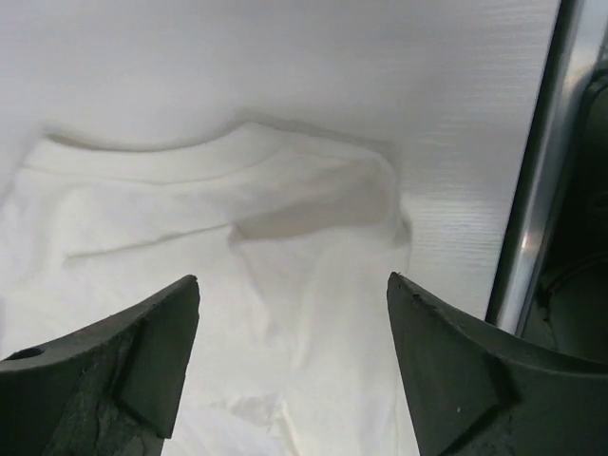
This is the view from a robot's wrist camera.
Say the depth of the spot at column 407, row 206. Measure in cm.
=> 18.6 centimeters.
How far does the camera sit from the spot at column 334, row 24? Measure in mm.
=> 148 millimeters.
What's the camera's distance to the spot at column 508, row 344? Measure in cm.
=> 8.2 centimeters.
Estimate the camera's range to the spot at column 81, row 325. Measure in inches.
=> 13.8 inches.
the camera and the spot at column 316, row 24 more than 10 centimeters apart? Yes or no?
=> Yes.
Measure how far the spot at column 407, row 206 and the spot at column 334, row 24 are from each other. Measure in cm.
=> 8.9 centimeters.
